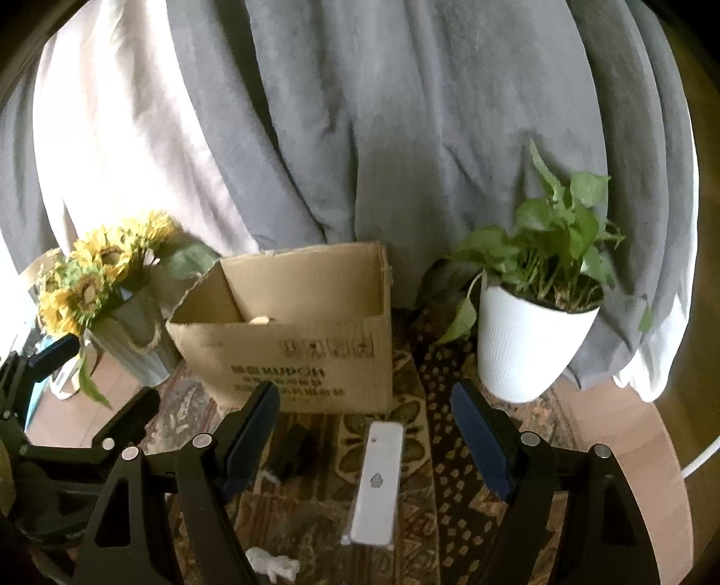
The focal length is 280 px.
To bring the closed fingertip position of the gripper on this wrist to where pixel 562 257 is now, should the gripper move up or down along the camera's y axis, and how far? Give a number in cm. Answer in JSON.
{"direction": "up", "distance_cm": 8.0}

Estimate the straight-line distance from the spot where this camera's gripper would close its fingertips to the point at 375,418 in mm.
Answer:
195

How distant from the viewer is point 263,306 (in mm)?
389

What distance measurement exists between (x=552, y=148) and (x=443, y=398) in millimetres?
312

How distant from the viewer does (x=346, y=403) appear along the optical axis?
0.287 metres

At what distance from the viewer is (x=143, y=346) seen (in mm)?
306

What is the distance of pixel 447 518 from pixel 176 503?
0.296 meters

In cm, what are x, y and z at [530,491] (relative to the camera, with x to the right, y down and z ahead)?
(4.2, 4.6, 4.9)

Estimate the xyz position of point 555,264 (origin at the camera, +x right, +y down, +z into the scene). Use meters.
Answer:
(0.193, -0.044, 0.229)

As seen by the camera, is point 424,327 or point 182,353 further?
point 424,327

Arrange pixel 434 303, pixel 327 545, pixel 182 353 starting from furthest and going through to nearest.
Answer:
pixel 434 303 > pixel 182 353 > pixel 327 545

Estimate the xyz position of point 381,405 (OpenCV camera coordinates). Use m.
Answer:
(0.019, 0.105, 0.288)

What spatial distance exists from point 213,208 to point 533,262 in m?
0.440

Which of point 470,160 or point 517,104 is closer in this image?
point 517,104

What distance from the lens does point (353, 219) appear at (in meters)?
0.353

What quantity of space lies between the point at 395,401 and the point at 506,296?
17.8cm

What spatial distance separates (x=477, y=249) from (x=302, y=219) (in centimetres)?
22.6

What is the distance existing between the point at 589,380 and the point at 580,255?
0.222 meters

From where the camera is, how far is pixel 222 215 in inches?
15.44

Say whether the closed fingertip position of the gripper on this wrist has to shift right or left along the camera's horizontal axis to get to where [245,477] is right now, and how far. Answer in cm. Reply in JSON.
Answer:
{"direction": "left", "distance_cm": 3.9}

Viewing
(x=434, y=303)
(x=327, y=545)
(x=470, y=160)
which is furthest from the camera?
(x=434, y=303)

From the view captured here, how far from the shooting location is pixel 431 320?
0.407 metres

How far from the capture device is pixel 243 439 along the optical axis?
75 millimetres

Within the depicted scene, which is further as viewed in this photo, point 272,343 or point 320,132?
point 320,132

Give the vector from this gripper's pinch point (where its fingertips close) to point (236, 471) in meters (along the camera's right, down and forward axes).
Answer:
(-0.039, 0.013, -0.063)

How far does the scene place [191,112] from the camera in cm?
29.2

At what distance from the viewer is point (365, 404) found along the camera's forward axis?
0.944ft
